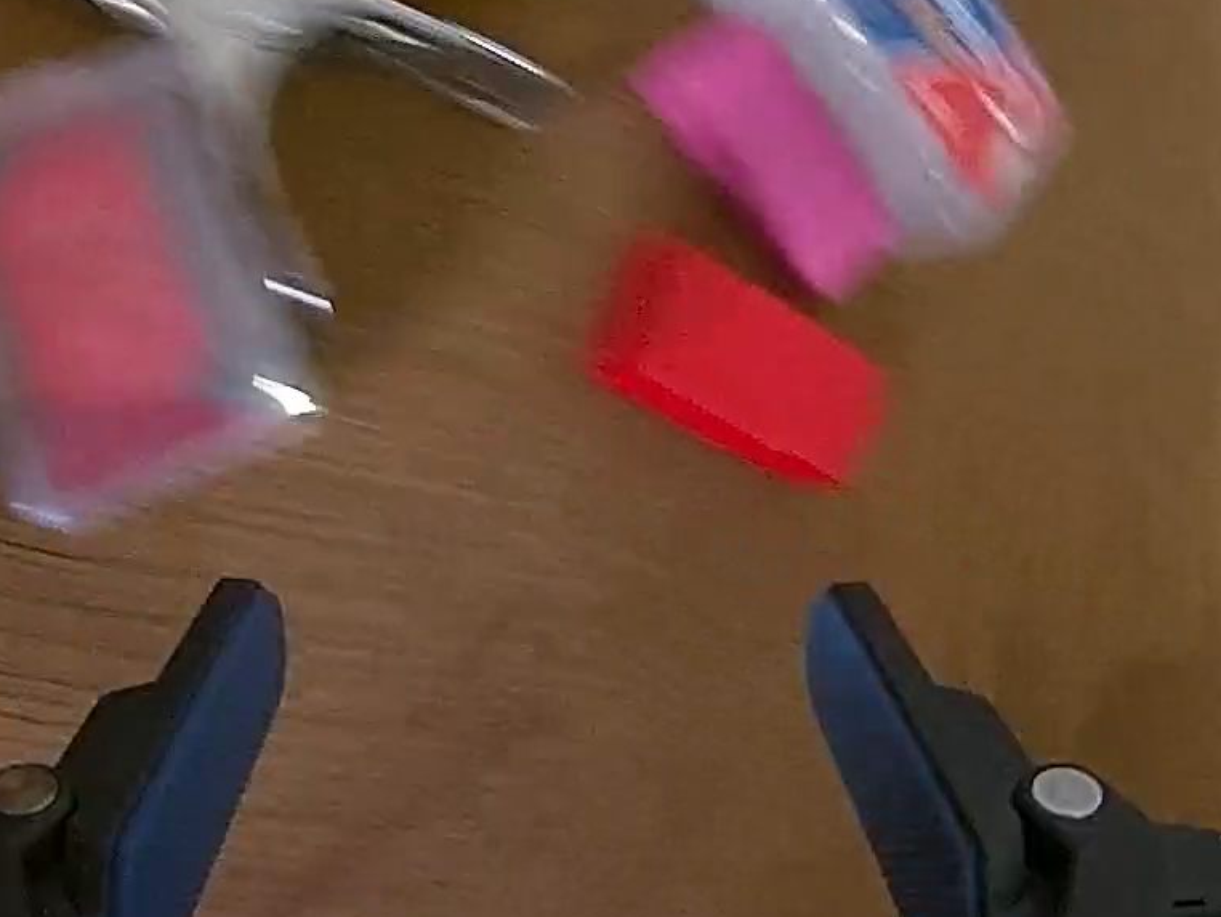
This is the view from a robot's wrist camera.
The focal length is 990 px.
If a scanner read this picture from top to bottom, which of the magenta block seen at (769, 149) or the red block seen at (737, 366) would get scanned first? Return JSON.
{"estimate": "the magenta block"}
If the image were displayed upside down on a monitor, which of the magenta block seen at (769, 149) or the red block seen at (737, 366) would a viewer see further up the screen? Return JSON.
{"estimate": "the red block"}
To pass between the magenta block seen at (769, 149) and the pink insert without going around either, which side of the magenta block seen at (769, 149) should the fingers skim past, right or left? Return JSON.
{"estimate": "left"}
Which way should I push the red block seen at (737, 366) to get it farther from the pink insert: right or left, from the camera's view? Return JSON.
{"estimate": "right"}
